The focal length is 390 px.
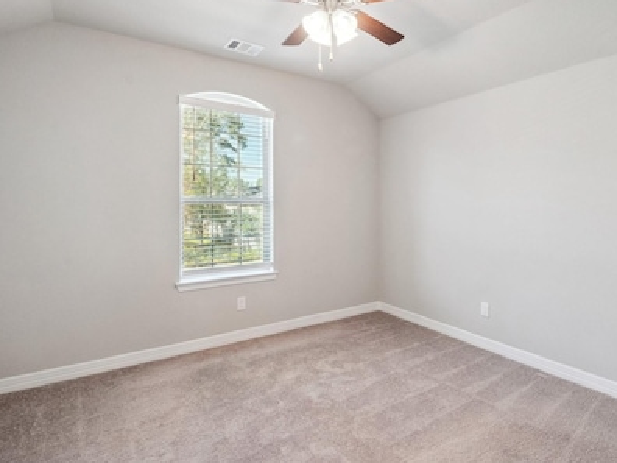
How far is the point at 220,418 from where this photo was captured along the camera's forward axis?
270 cm

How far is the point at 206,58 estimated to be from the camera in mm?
3653

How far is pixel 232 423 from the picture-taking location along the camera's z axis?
2.64 metres

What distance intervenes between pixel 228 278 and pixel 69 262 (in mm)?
1253

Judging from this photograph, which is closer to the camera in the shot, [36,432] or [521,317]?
[36,432]

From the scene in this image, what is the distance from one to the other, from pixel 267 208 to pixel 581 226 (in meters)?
2.92

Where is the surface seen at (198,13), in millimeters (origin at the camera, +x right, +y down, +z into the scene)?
(-777, -1605, 2824)

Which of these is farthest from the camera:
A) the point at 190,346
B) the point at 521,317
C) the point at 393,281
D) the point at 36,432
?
the point at 393,281

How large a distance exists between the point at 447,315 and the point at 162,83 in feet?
11.6

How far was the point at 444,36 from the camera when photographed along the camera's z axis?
2.89 metres

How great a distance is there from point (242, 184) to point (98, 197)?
1.22 meters

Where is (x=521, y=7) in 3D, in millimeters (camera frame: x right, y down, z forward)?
(1466, -1544, 2341)

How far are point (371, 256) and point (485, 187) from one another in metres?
1.75

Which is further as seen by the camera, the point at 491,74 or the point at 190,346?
the point at 190,346

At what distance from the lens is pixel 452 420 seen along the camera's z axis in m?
2.47

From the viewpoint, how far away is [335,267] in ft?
14.9

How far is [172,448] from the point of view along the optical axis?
2.43m

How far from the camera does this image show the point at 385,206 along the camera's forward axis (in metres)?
4.68

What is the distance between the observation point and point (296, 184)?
13.9 feet

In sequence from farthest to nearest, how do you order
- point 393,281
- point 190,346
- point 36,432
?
point 393,281
point 190,346
point 36,432

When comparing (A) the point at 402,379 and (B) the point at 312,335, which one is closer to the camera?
(A) the point at 402,379

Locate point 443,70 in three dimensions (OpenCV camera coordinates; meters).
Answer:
(1.27, -1.50, 3.32)

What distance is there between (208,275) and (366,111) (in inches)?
102
